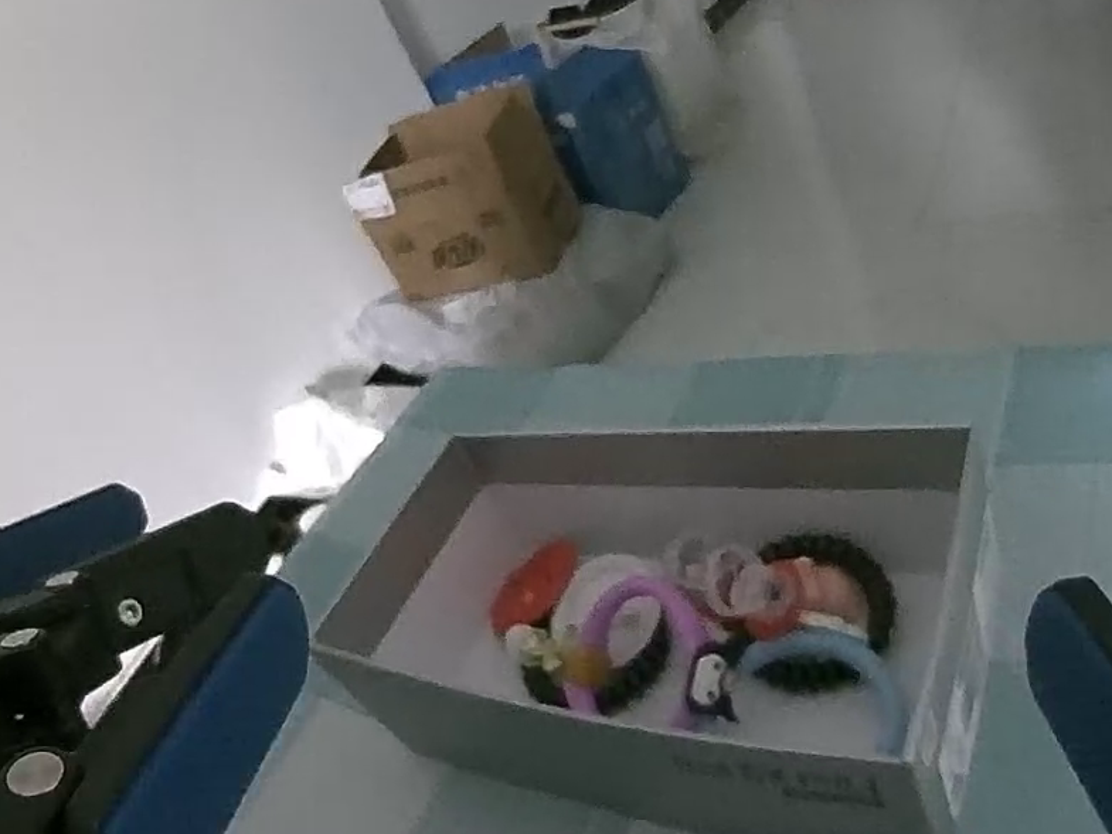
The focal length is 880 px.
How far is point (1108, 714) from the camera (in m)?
0.078
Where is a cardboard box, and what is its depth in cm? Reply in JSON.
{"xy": [462, 200], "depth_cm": 114.8}
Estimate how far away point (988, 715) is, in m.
0.207
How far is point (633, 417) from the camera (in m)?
0.378
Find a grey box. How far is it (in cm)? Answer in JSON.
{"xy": [801, 775], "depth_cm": 16.0}
